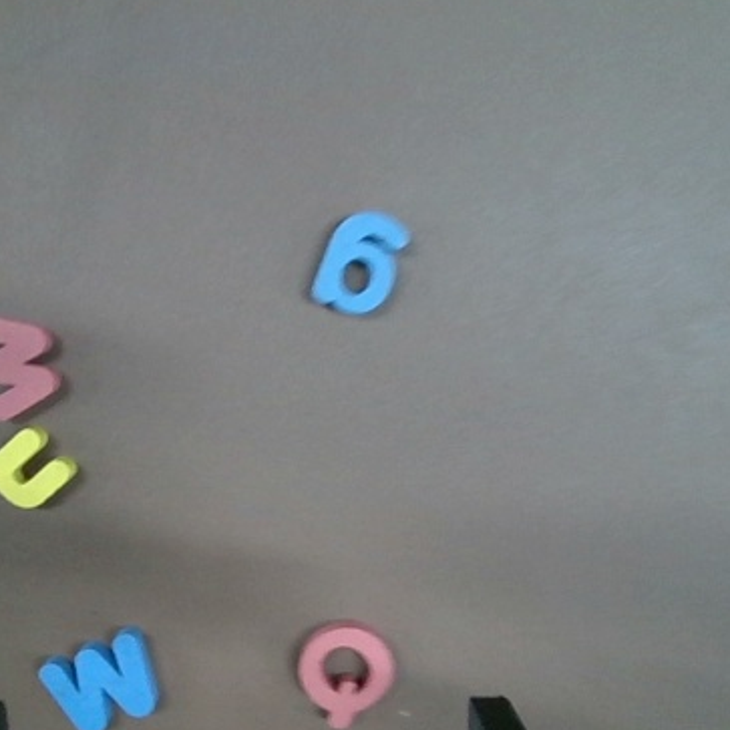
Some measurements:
1. Measuring the gap starting at the pink zigzag letter at (27, 342) and ending at the gripper, which direction would the ruler point, from the camera's view, left or right?
right
2. For a loop over y counting down from height-1 in top-left-origin pixel coordinates, which is reached first, the small blue toy letter at (83, 680) or the pink zigzag letter at (27, 342)?
the small blue toy letter
